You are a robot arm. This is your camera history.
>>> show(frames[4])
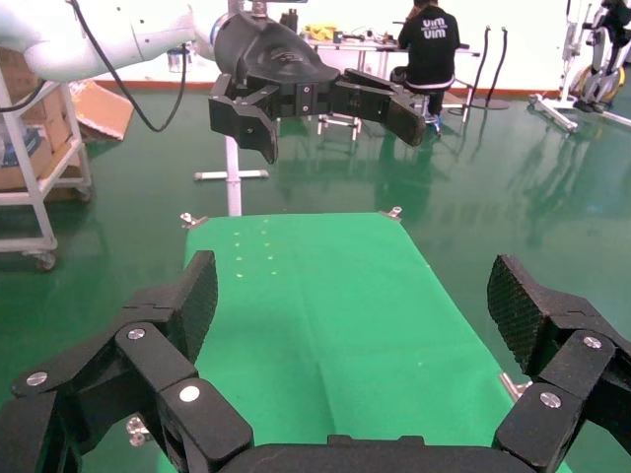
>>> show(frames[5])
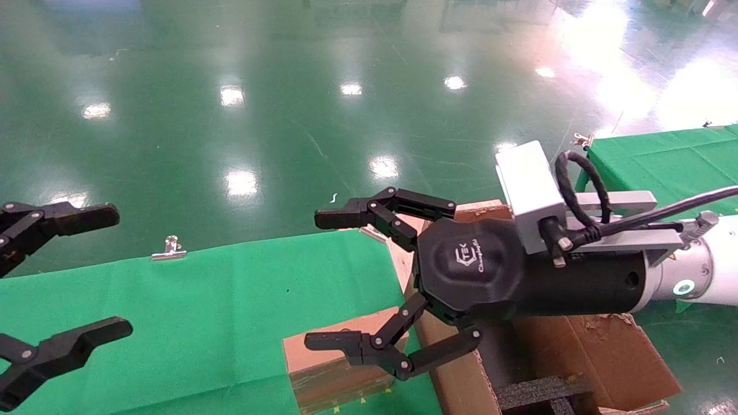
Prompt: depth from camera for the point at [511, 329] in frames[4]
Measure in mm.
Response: approx. 130 millimetres

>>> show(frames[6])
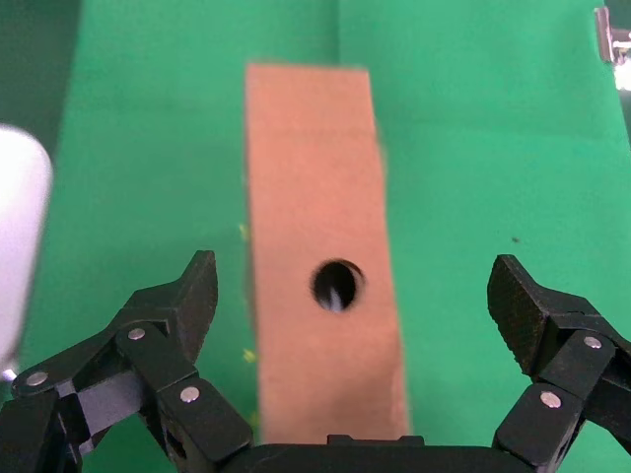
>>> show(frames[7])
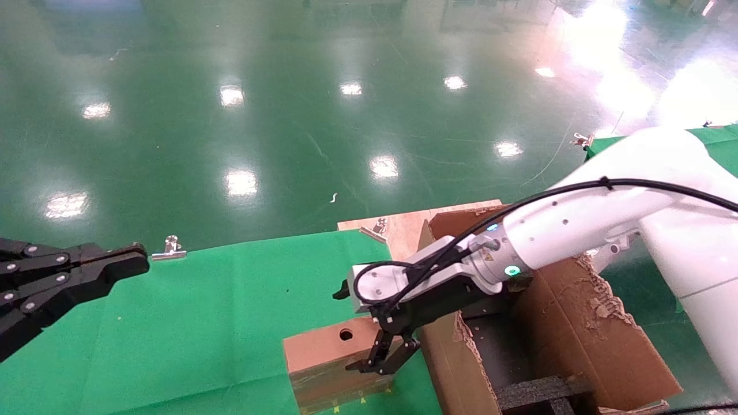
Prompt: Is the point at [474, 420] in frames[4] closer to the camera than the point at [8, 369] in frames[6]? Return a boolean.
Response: false

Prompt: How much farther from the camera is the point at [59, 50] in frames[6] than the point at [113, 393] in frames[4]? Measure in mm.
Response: 390 millimetres

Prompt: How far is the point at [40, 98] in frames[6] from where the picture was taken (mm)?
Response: approx. 476 millimetres

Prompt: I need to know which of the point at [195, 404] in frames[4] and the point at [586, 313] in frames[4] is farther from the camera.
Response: the point at [586, 313] in frames[4]

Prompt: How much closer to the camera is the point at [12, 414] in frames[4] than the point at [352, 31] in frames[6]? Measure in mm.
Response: 418 millimetres

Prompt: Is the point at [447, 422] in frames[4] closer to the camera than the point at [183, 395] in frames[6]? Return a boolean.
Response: false

